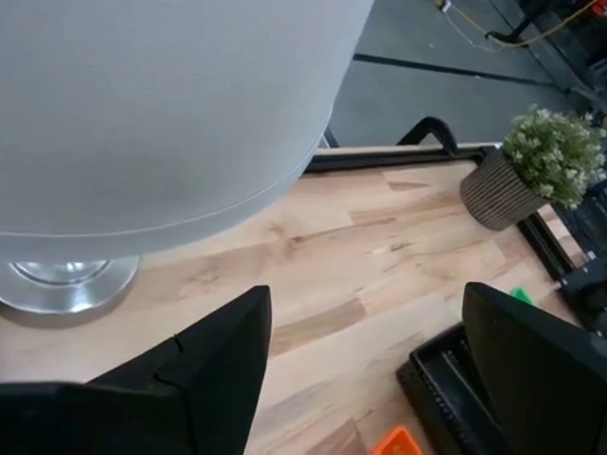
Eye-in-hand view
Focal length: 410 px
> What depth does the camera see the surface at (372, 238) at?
That's 0.604 meters.
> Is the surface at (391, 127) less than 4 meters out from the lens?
Yep
